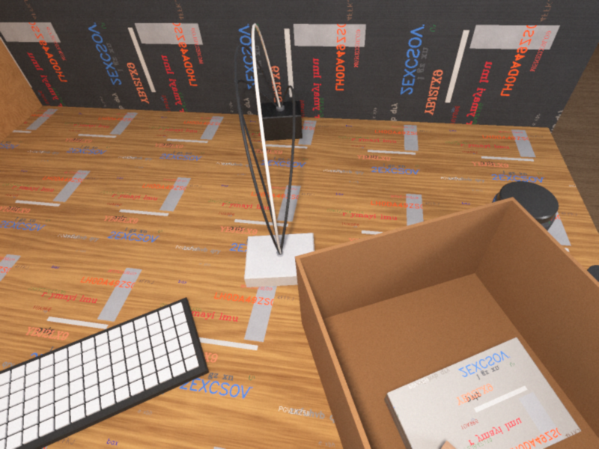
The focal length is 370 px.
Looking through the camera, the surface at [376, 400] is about 19.3 inches away.
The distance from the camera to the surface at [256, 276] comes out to 23.6 inches.
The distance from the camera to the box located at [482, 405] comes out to 15.7 inches.
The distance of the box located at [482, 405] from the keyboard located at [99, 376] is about 19.2 inches.
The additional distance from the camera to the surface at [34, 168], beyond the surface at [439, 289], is 10.9 inches.
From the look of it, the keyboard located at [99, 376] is 20.4 inches from the camera.
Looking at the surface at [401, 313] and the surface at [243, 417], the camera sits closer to the surface at [243, 417].
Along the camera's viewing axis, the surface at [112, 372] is 20.6 inches out.
